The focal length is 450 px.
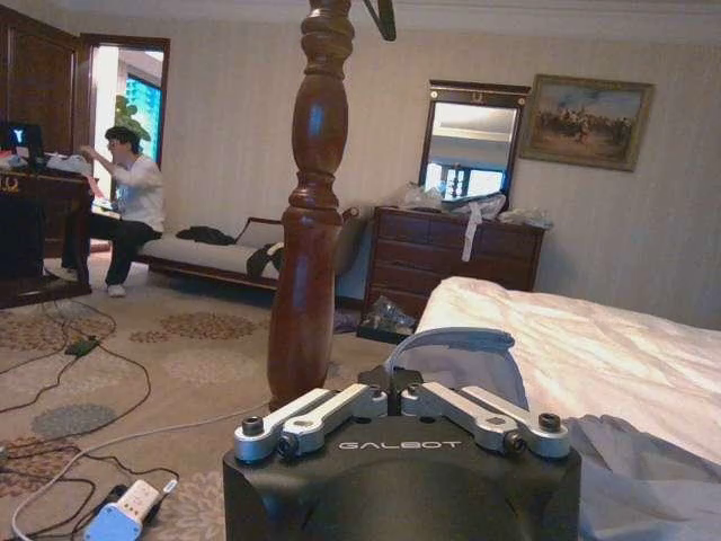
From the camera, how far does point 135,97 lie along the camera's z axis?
4601 mm

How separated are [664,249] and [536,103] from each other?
1.43 m

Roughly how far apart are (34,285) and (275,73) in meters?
2.41

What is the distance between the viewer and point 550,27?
3.25 m

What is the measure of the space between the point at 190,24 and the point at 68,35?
1.10 meters

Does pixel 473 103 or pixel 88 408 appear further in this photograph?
pixel 473 103

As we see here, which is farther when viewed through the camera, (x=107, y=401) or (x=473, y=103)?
(x=473, y=103)

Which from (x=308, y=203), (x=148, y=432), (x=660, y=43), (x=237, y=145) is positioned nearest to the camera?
(x=308, y=203)

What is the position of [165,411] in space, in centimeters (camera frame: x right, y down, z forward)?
(-74.3, 51.0, 166.3)

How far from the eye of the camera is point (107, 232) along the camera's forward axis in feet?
10.35

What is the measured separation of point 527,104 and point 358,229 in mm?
1580

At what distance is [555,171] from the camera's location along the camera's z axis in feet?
10.95

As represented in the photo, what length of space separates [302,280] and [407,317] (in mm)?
2566

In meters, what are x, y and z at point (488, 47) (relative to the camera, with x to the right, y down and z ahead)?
(0.952, -1.731, 3.348)

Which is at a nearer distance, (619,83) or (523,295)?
(523,295)

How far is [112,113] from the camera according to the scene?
4.54 meters

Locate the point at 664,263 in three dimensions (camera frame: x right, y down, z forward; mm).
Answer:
(2218, -97, 3248)

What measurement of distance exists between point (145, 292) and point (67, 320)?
867mm

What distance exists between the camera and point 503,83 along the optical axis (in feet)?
11.00

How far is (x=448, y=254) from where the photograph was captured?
3103 millimetres

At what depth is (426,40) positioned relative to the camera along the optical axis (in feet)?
11.27

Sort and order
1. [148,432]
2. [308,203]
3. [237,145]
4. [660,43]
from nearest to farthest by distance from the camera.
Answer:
[308,203] → [148,432] → [660,43] → [237,145]

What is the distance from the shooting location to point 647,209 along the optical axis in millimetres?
3235
